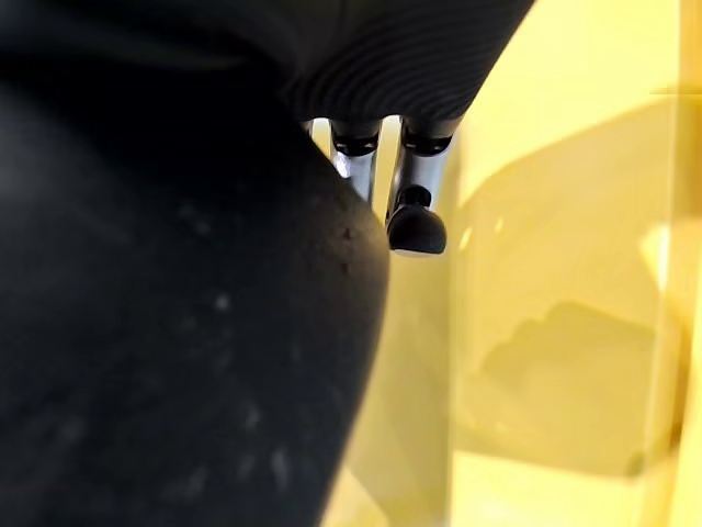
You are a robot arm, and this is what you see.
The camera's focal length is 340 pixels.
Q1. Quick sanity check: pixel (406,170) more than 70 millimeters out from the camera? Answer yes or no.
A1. Yes.

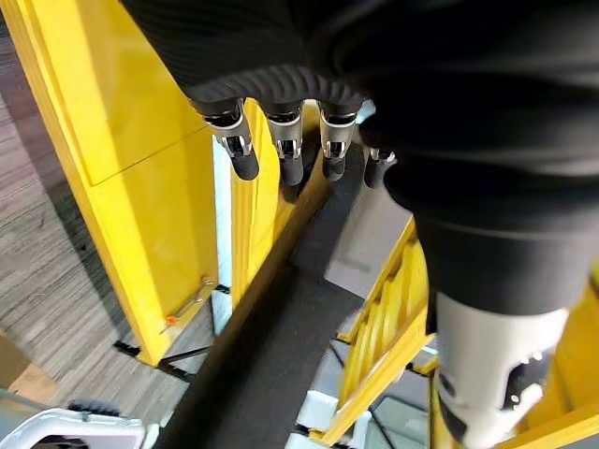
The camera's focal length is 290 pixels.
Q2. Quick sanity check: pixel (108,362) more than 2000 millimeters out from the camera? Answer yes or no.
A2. No.

